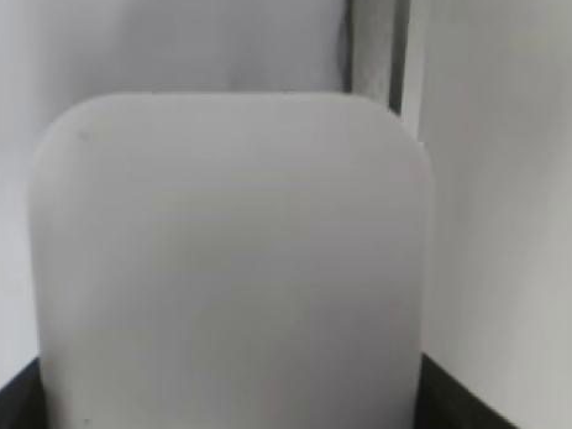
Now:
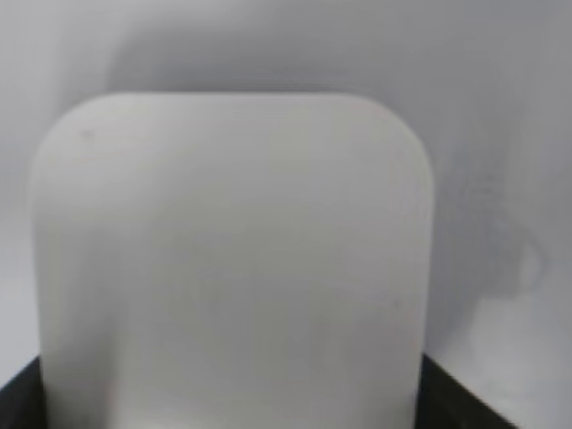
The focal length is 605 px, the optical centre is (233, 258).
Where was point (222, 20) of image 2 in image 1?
out of view
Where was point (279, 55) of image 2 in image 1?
out of view
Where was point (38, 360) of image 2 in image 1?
on the gripper
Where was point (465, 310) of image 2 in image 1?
out of view
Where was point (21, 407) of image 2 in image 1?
on the gripper
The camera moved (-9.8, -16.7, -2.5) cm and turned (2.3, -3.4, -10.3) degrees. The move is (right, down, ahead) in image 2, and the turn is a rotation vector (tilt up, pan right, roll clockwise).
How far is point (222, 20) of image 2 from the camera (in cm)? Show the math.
In image 1: out of view, so can't triangulate
Depth: about 12.3 cm
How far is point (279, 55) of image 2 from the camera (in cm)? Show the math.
In image 1: out of view, so can't triangulate
Depth: about 12.4 cm
